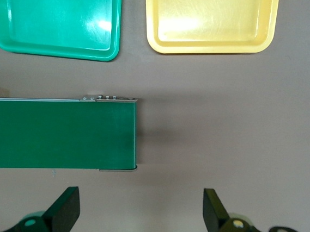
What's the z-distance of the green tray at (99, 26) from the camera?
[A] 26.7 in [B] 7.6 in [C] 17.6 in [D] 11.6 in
C
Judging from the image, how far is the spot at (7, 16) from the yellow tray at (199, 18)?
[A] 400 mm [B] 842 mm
A
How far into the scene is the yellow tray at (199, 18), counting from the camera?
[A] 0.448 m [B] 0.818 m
A
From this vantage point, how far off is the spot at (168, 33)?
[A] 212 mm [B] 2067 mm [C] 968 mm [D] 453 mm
D
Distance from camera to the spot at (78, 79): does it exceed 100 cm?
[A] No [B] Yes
A
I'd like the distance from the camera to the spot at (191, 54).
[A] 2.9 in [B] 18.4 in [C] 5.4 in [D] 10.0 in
B
